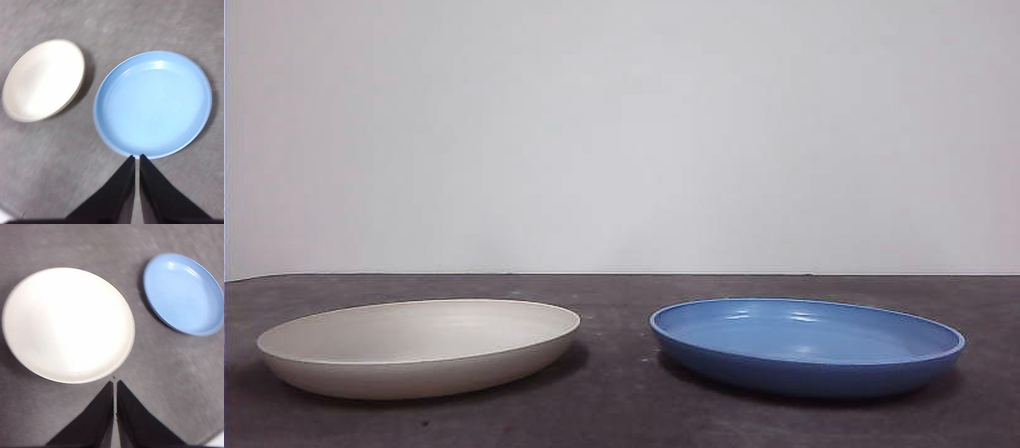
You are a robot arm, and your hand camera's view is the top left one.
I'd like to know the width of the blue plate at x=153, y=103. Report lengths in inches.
It measures about 7.8in.
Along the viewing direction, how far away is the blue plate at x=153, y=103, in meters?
Looks like 0.372m.
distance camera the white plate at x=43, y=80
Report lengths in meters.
That's 0.477m.
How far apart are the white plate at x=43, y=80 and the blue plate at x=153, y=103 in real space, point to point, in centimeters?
I get 26.7cm.
